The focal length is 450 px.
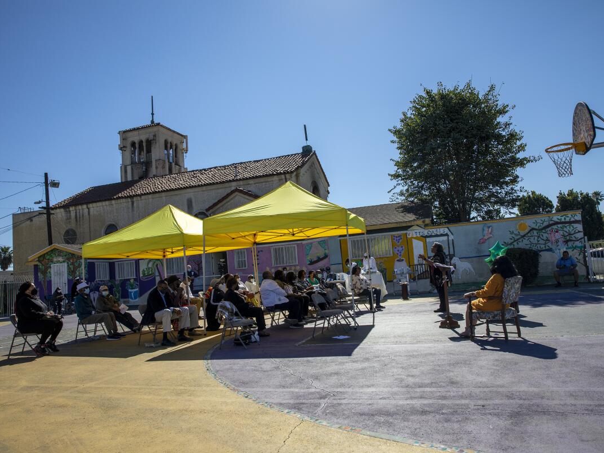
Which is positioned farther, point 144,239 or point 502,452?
point 144,239

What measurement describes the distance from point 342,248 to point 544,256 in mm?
9512

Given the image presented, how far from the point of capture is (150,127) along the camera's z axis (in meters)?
40.9

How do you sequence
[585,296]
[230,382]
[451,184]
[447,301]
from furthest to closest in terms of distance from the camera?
[451,184]
[585,296]
[447,301]
[230,382]

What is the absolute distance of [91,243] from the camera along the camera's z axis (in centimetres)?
1130

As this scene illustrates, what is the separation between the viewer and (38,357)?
876 centimetres

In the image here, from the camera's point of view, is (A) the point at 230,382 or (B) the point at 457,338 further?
(B) the point at 457,338

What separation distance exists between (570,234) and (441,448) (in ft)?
66.9

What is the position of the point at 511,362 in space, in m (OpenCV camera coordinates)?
(2.62, 1.69, 5.59)

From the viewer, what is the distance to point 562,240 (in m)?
20.5

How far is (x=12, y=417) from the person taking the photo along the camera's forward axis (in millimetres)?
4850

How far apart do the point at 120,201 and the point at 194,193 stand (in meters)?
6.37

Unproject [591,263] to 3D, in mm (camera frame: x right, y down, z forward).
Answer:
(10973, 1385, 16915)

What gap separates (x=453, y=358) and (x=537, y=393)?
1.67m

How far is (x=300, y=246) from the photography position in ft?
79.6

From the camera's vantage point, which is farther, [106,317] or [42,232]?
[42,232]

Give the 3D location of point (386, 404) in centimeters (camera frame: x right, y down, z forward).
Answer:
(84, 176, 447)

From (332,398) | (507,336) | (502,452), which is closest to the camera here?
(502,452)

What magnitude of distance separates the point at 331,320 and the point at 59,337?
23.2 ft

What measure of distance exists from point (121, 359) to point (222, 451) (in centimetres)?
500

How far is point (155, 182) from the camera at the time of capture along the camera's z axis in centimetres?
3414

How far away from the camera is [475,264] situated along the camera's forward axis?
2184cm

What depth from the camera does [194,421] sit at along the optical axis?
14.3ft
